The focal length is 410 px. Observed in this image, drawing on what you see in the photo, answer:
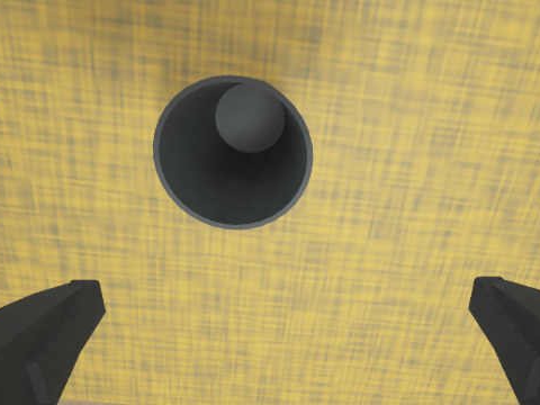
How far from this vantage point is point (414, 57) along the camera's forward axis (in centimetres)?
28.1

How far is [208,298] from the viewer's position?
14.42 inches

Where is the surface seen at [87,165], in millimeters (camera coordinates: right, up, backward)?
(-140, 28, -322)

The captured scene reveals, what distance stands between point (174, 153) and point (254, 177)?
0.061 metres

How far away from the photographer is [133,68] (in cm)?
29.3

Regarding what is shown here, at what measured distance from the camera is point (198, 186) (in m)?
0.240

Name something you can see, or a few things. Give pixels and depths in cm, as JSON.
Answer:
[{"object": "cup", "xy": [233, 152], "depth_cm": 30.1}]

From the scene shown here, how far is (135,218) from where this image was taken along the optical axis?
33.8 cm

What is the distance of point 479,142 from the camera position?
0.302 m

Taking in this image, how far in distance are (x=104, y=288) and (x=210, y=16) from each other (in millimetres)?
242

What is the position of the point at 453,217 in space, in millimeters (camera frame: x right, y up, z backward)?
(150, -12, -326)

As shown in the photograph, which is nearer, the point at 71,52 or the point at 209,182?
the point at 209,182

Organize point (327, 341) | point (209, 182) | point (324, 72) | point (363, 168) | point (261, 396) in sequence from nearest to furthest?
point (209, 182)
point (324, 72)
point (363, 168)
point (327, 341)
point (261, 396)

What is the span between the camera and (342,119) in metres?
0.300

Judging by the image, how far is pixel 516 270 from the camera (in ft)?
1.126

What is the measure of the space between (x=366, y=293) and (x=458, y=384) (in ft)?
0.479

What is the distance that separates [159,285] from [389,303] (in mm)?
204
